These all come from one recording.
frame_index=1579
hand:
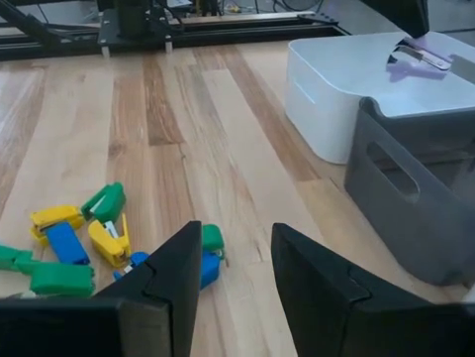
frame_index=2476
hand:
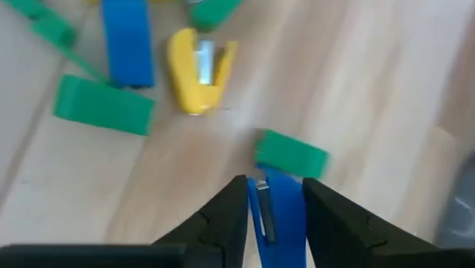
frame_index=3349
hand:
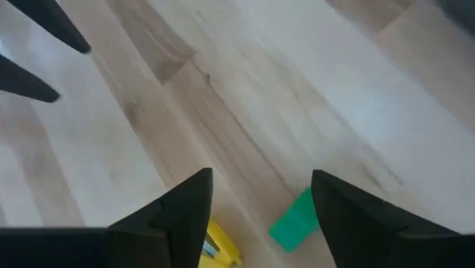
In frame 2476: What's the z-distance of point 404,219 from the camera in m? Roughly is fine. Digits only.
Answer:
0.20
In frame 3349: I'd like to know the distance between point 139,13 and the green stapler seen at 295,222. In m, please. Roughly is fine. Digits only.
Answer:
0.22
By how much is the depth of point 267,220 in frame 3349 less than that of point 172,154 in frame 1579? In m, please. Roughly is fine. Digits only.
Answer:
0.17
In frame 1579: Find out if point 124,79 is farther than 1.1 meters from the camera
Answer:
nope
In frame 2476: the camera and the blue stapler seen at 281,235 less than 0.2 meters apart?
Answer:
yep
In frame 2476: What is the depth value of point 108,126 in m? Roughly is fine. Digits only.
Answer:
0.12
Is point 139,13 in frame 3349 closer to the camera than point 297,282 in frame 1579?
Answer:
nope
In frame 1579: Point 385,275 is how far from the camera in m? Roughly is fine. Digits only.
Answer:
0.24
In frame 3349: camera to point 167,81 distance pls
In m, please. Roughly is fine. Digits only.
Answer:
0.21
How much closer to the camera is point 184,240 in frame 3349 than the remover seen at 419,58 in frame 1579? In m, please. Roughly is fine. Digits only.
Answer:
0.27
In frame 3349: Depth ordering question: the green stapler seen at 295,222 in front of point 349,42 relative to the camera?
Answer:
yep
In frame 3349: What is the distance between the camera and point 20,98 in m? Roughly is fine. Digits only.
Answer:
0.27
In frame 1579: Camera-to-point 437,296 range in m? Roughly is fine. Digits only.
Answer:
0.23
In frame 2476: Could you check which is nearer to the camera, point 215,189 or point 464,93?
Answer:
point 215,189
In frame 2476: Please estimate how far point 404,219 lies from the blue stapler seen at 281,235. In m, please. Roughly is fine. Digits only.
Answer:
0.15
